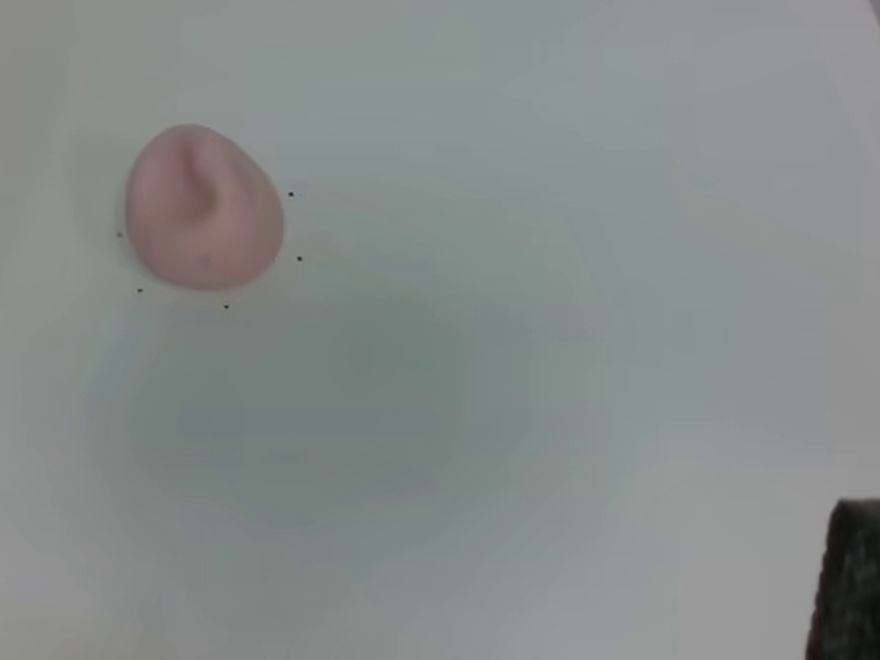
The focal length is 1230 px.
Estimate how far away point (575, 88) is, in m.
0.582
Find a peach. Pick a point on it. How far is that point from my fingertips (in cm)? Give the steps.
Where the fingertips would meet: at (337, 582), depth ≈ 12.0 cm
Peach: at (203, 207), depth ≈ 48.2 cm
Ahead = object depth − fingertip depth = 48.2 − 12.0 = 36.2 cm
Right of the fingertips ≈ -4.5 cm
Down from the fingertips ≈ -5.6 cm
Total distance = √(ahead² + right² + down²) = √(36.2² + (-4.5)² + (-5.6)²) = 36.9 cm
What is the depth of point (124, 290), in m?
0.494
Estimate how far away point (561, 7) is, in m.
0.625
